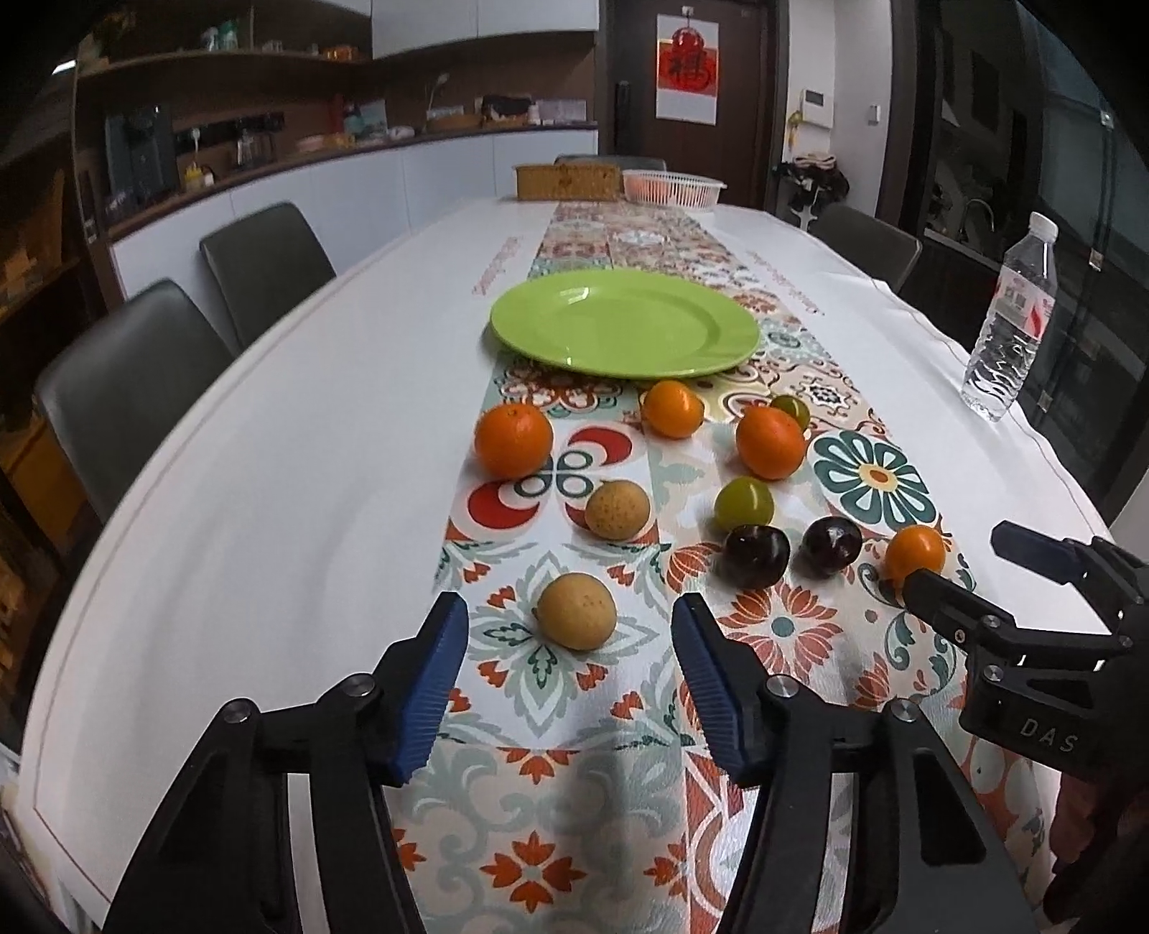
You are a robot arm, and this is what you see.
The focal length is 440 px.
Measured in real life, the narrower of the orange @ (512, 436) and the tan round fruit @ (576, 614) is the tan round fruit.
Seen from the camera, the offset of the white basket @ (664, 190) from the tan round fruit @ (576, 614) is 22.0 cm to the right, 74.1 cm up and 70.0 cm forward.
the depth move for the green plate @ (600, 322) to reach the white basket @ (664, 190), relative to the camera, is farther
